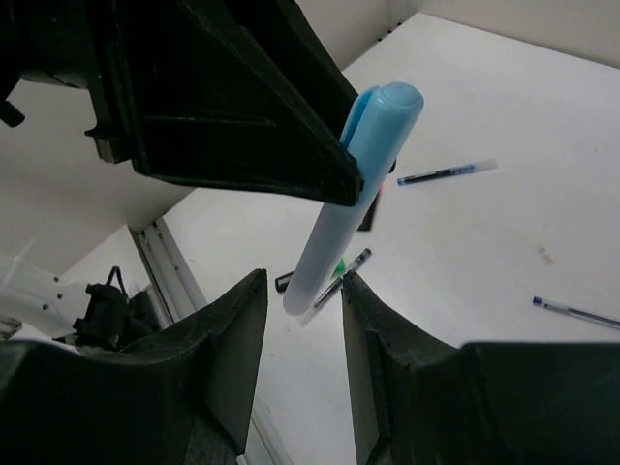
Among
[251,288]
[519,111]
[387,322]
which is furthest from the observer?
[519,111]

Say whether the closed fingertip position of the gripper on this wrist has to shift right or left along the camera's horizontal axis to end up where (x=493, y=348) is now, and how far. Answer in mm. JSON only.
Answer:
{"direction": "right", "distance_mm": 22}

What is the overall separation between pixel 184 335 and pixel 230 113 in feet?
0.255

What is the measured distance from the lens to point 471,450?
0.109 feet

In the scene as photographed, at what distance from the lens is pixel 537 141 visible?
53.9cm

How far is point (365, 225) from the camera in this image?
0.565m

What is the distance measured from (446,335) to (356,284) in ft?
1.195

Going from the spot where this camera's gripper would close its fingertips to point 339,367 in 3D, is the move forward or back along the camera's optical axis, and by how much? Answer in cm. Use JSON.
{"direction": "forward", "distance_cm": 32.1}

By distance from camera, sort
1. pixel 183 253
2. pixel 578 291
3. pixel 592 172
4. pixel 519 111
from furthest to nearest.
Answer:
pixel 183 253 > pixel 519 111 > pixel 592 172 > pixel 578 291

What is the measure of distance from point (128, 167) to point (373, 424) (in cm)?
76.5

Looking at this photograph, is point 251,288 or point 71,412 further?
point 251,288

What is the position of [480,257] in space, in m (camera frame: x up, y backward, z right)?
(-0.035, -0.480, 0.206)

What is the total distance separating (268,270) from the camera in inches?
23.32

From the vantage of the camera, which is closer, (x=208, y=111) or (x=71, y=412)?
(x=71, y=412)

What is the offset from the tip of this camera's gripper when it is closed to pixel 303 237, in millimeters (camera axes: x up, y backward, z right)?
(6, -450, -17)

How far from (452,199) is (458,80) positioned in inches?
10.03

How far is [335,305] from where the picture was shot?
1.701ft

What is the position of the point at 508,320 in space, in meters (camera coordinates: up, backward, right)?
(-0.103, -0.428, 0.215)

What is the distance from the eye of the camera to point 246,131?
130 mm

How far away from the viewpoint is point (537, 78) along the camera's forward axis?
59.8cm

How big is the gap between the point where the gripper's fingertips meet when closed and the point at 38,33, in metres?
0.148

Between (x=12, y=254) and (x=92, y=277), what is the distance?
0.141 metres

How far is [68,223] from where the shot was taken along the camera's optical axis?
719 mm

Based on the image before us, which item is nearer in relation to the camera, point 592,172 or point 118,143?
point 118,143

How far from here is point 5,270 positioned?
16.14 inches

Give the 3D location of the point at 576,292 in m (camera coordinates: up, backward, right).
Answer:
(-0.069, -0.418, 0.287)

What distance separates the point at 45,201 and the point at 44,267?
0.153m
